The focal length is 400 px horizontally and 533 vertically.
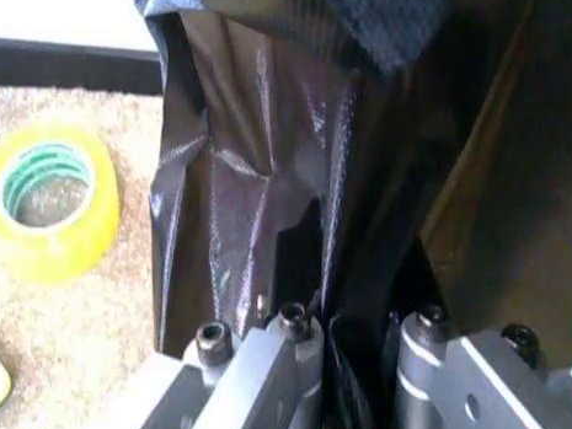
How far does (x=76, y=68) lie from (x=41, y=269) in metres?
0.189

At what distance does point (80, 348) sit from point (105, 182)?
0.404ft

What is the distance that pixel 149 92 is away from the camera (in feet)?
1.663

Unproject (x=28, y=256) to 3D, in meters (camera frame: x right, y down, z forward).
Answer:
(-0.239, 0.029, 0.379)

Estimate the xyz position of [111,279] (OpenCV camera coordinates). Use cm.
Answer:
(-17.6, 4.9, 40.8)

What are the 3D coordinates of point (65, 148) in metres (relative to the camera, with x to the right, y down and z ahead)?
(-0.228, -0.052, 0.421)

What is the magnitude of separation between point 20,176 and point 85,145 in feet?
0.216

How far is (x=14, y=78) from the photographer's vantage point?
0.474 meters

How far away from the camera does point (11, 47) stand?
0.450 meters

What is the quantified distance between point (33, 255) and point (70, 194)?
70 millimetres

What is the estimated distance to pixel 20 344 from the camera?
1.211 feet

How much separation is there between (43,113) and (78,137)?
3.41 inches

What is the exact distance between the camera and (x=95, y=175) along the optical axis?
0.409m

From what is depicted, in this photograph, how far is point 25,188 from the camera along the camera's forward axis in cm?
42.1

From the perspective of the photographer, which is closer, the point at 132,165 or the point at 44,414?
the point at 44,414

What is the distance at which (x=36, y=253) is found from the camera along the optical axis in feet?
1.243

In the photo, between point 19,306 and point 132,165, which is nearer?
point 19,306

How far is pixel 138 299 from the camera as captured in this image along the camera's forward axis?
40.5cm

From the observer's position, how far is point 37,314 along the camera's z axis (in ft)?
1.257

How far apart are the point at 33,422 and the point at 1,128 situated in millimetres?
257
